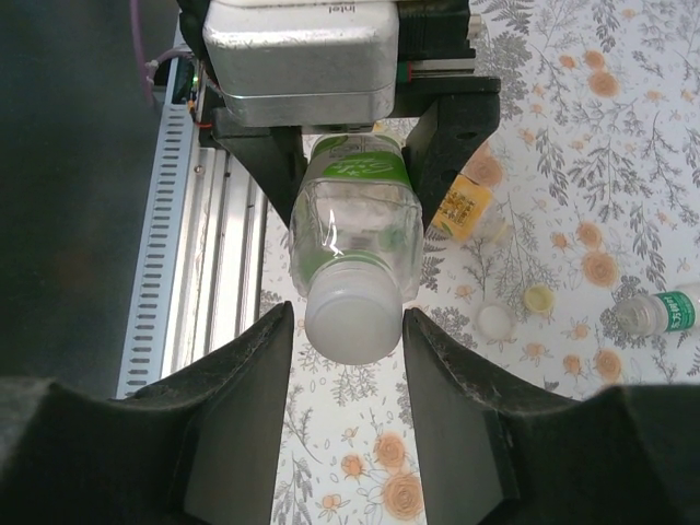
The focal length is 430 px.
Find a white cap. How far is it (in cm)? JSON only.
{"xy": [494, 319], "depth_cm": 46.2}
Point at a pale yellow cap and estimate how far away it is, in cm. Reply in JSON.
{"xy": [538, 299], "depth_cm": 47.1}
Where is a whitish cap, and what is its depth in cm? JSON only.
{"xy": [352, 319], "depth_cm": 14.0}
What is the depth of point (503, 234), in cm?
49.2
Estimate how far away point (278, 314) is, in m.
0.132
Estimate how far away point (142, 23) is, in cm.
55.7
